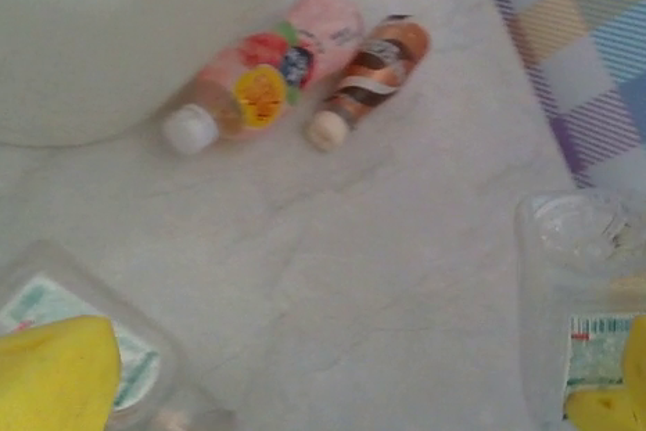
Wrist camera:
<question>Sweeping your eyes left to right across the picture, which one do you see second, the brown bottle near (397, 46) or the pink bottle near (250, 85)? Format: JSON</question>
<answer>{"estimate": "the brown bottle"}</answer>
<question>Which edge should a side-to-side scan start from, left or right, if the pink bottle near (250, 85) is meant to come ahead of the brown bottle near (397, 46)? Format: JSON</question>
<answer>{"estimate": "left"}</answer>
